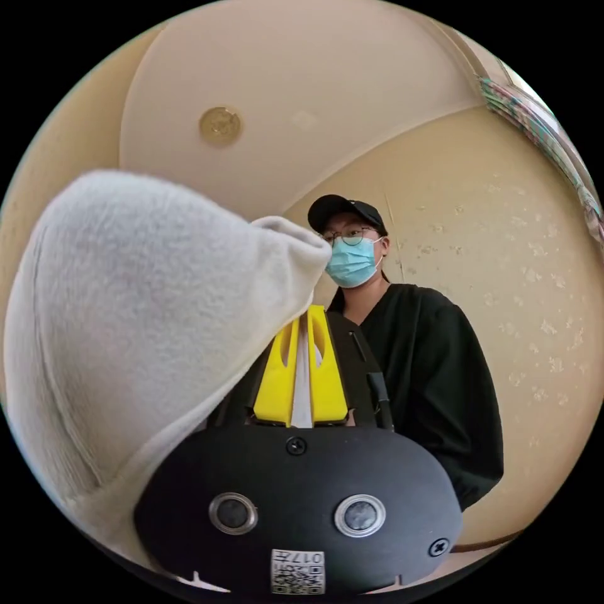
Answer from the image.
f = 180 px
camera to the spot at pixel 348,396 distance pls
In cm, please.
It's roughly 6.7 cm from the lens.
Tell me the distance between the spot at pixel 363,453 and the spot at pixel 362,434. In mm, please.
Around 7 mm.
